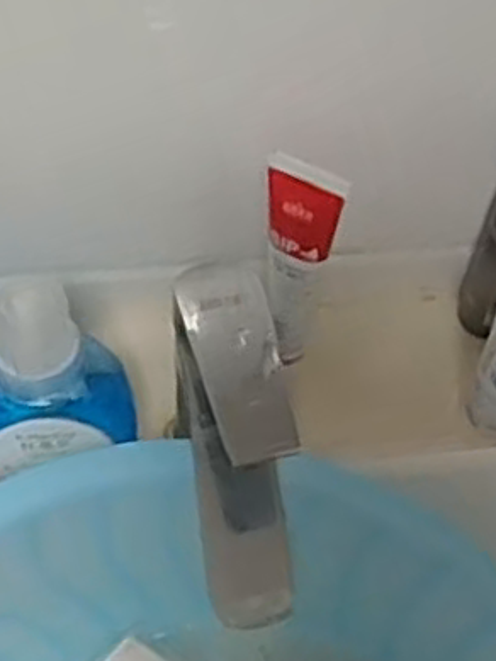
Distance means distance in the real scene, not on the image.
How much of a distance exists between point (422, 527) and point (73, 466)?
16.5cm

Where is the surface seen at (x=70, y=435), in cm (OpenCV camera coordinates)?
(-8.6, 5.1, 51.9)

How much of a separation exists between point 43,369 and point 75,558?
9.0 cm

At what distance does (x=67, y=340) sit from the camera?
1.588 feet

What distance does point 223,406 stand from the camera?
0.450m

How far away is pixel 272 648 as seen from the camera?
543 mm

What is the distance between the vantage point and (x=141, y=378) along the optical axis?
635mm

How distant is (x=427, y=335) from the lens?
0.675 m

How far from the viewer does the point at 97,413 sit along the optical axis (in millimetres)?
524

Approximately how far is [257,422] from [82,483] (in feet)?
0.288

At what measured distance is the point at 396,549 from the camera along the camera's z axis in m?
0.504

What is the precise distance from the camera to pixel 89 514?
481mm

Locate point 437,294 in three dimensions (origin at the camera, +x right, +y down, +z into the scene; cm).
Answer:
(12.1, -2.3, 68.1)

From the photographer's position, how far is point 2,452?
0.516 m

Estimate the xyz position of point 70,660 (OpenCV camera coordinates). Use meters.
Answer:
(-0.087, 0.163, 0.528)
